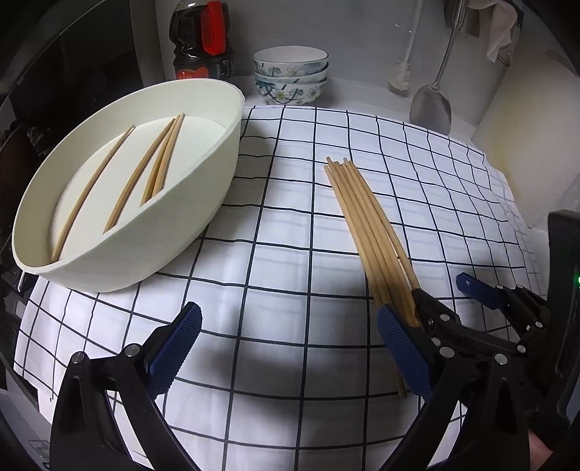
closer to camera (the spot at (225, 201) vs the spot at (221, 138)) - the spot at (221, 138)
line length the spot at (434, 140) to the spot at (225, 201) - 339 mm
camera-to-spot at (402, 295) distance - 163 mm
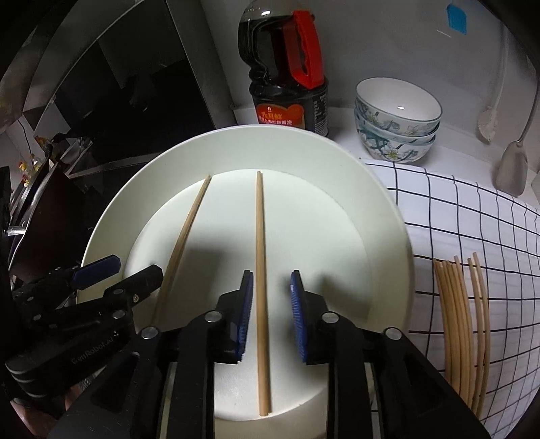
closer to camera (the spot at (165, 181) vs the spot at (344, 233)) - the spot at (344, 233)
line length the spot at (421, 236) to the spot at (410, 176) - 77 mm
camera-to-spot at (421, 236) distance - 186 mm
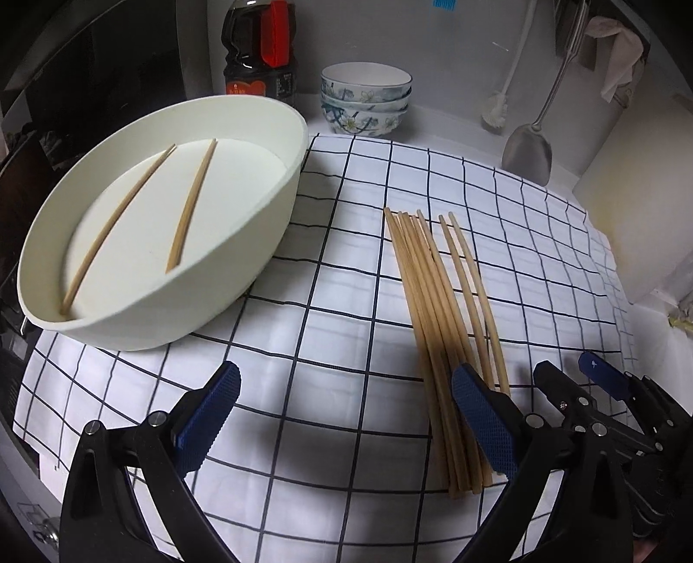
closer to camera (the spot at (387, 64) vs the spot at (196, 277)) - the spot at (196, 277)
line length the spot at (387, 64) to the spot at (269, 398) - 440 mm
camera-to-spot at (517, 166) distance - 295 mm
